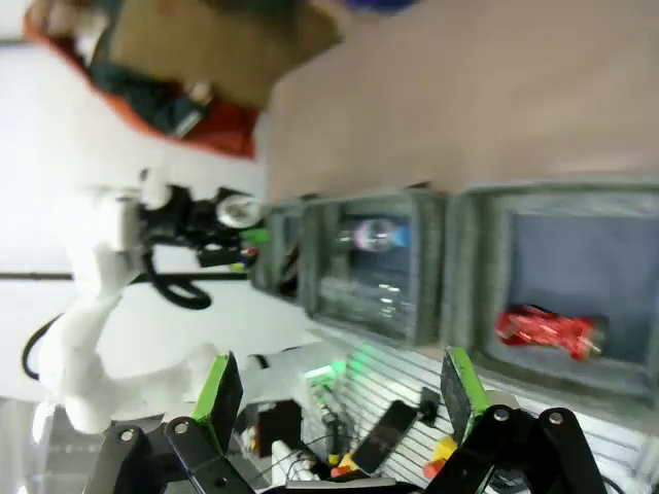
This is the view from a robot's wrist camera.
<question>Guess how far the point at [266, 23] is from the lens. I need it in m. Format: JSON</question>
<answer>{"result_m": 1.043}</answer>
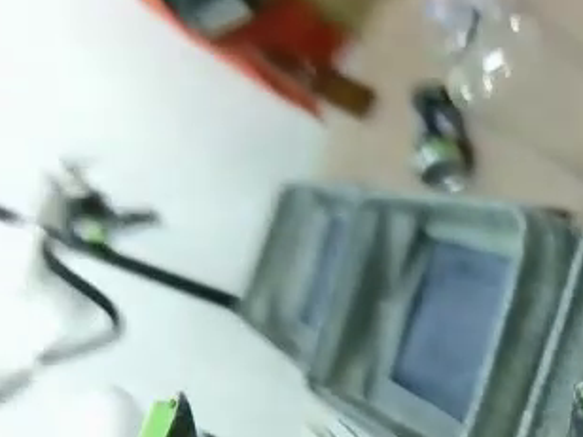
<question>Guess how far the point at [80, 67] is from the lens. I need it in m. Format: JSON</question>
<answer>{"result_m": 1.337}</answer>
